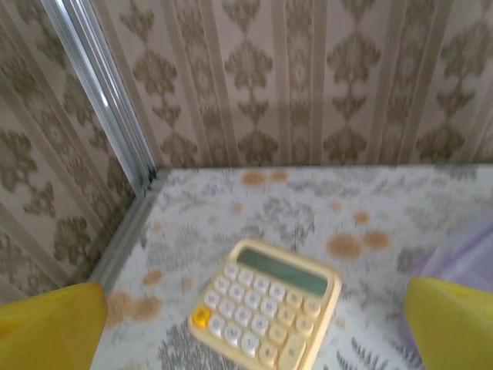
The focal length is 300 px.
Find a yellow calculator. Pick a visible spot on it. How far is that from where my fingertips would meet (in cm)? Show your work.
Where the fingertips would meet: pixel (254, 295), depth ≈ 9.4 cm
Yellow calculator: pixel (264, 311), depth ≈ 29.0 cm
Forward = object depth − fingertip depth = 29.0 − 9.4 = 19.6 cm
Right of the fingertips ≈ 1.3 cm
Down from the fingertips ≈ 8.8 cm
Distance = √(forward² + right² + down²) = √(19.6² + 1.3² + 8.8²) = 21.5 cm
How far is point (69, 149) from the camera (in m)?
0.40
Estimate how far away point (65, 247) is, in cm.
39.2
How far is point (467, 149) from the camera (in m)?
0.46
